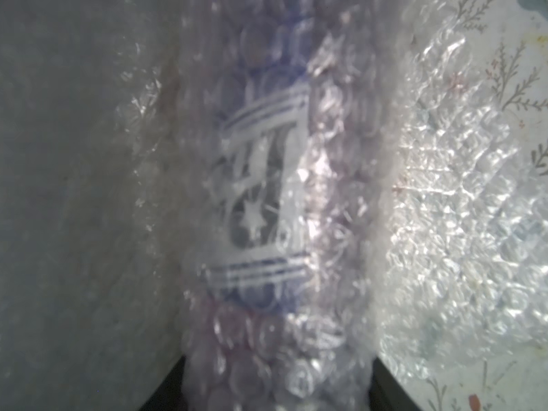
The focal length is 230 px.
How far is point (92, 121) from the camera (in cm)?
10.6
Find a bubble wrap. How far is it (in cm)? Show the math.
Position in the image: (490, 281)
Opposite edges: (414, 65), (501, 352)
Apparent size = sqrt((501 - 414)^2 + (352 - 65)^2) = 300 px
Real size: about 13.8 cm
Depth = focal length * real size / apparent size = 230 * 13.8 / 300 = 10.6 cm
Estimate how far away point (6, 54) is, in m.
0.11
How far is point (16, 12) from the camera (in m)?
0.11
